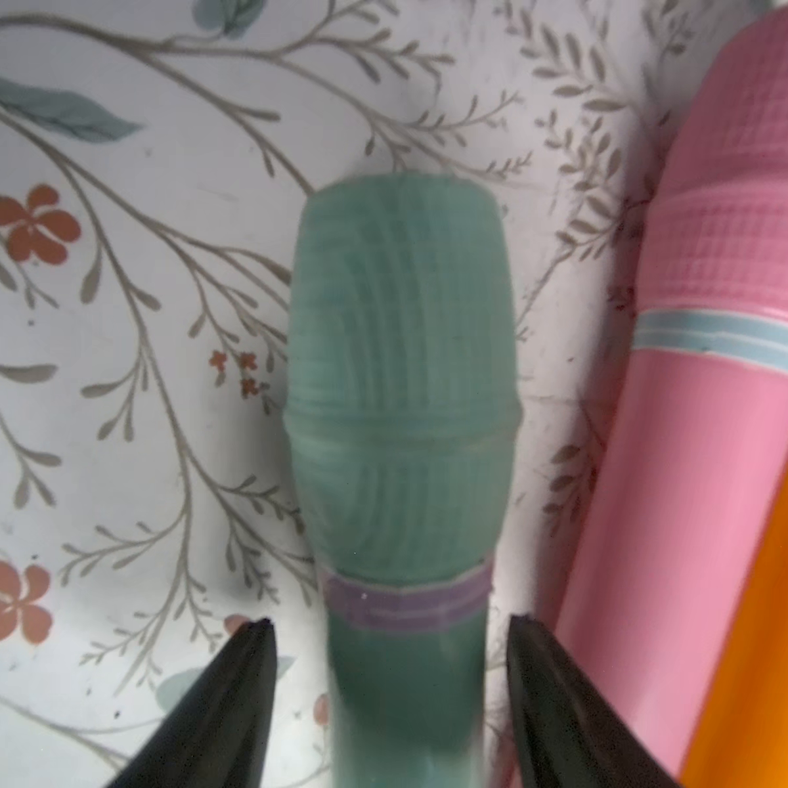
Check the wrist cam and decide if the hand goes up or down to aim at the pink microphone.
Up, in the camera frame.
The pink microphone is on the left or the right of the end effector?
Right for the pink microphone.
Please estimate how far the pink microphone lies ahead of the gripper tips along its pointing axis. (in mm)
31 mm more.
